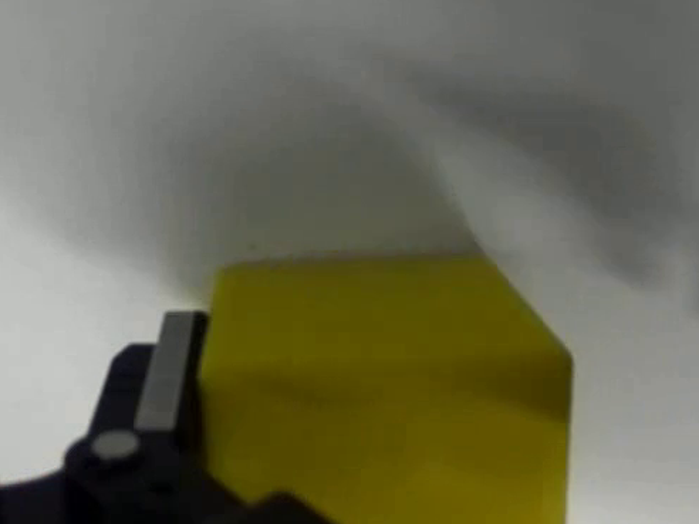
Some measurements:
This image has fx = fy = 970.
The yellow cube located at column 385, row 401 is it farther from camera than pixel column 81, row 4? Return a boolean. False
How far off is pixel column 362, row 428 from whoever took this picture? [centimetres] 13.6 cm
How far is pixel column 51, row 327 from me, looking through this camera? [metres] 0.175 m
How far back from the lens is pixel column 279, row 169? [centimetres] 17.2 cm
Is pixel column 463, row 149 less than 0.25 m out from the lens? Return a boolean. True
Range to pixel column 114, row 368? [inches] 5.6 in
